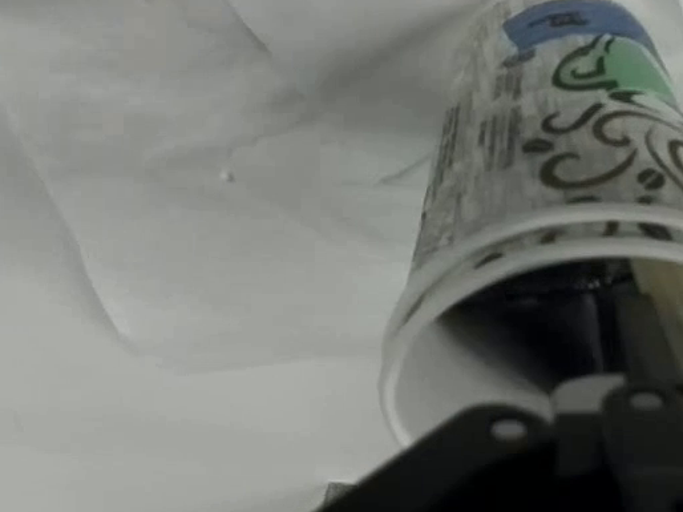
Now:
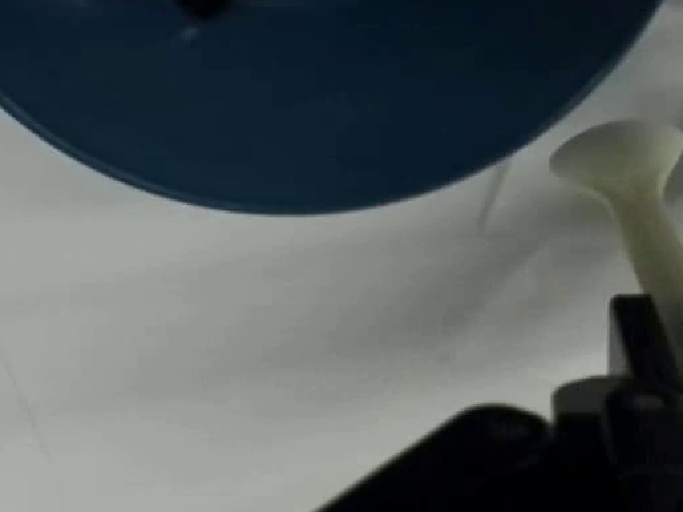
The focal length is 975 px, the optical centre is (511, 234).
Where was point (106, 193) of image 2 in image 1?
out of view
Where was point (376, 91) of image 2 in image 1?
out of view
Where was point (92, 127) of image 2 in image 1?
out of view
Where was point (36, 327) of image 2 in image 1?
out of view
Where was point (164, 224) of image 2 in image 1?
out of view
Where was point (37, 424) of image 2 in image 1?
out of view
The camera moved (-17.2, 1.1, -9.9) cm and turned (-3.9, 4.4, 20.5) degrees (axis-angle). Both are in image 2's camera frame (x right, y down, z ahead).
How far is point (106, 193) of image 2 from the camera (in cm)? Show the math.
Same point in image 1: out of view, so can't triangulate
Estimated depth ≈ 31.8 cm
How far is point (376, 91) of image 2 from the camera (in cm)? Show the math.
Same point in image 1: out of view, so can't triangulate
Estimated depth ≈ 28.5 cm
